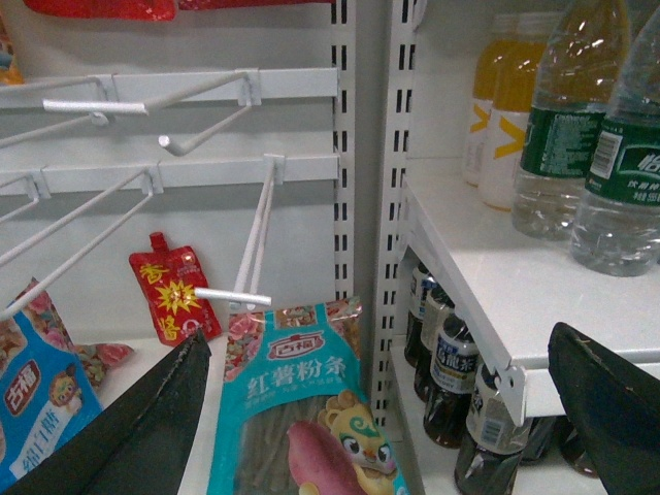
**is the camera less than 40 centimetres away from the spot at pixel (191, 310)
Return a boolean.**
false

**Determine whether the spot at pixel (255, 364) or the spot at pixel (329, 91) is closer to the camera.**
spot at pixel (329, 91)

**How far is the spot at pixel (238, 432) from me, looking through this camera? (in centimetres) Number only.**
45.7

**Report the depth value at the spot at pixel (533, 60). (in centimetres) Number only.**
36.8

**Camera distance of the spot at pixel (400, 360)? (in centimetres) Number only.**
67.3

